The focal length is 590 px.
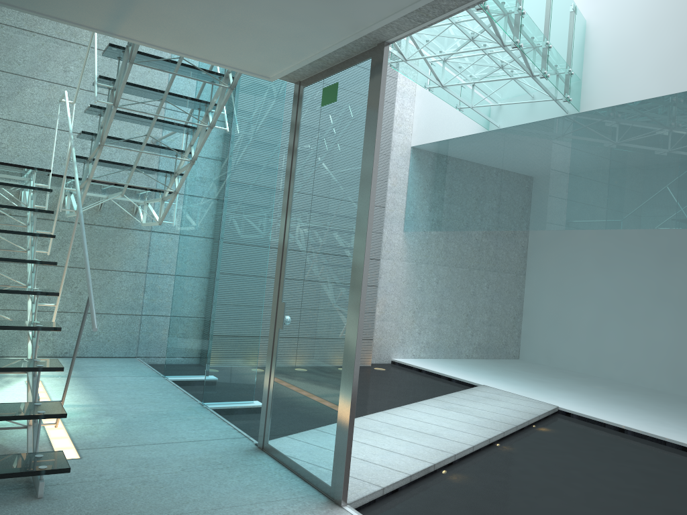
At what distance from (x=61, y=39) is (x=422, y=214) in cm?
419

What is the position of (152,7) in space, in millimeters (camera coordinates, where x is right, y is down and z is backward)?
(-782, -940, -2437)

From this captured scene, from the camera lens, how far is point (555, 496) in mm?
3101

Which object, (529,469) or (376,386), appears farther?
(376,386)

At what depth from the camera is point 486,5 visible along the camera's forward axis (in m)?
3.59

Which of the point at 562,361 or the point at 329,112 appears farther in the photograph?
the point at 562,361

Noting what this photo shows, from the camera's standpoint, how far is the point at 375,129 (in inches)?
104

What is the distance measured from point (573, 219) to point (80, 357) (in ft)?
15.2

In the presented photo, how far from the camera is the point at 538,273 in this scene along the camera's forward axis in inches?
331

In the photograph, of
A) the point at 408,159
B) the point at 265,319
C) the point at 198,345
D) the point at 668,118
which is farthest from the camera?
the point at 408,159

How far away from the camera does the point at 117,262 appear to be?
5.57 m

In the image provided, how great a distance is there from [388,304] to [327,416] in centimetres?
461

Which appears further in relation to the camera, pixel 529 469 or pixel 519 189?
pixel 519 189

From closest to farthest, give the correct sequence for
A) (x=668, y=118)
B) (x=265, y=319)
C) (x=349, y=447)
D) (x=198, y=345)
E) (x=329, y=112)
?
(x=349, y=447)
(x=329, y=112)
(x=265, y=319)
(x=198, y=345)
(x=668, y=118)

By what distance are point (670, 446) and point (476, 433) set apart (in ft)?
5.22

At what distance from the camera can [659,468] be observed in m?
3.81

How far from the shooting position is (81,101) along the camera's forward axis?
17.7 ft

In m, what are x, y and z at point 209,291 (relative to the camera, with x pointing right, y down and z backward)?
(-0.94, 0.38, -4.19)

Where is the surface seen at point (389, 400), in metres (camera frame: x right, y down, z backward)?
(0.39, 1.41, -5.10)

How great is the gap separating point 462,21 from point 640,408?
12.8ft

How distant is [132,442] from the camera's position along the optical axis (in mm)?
3128

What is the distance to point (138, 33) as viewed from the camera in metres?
2.73

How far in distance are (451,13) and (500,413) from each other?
11.2 feet
